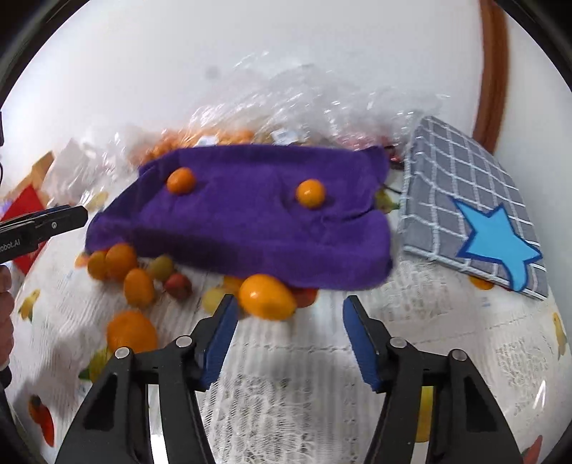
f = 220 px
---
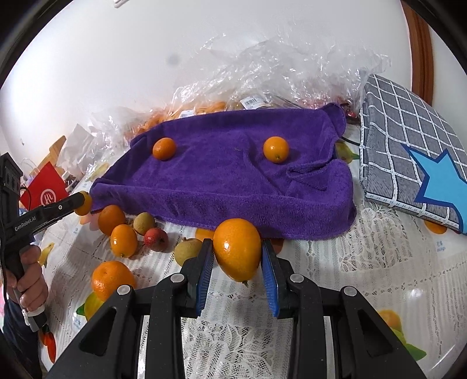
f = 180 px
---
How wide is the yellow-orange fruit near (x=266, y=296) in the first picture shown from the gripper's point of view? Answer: ~1.7 inches
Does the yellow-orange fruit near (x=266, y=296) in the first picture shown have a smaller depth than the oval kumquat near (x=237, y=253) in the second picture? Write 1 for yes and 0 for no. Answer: 0
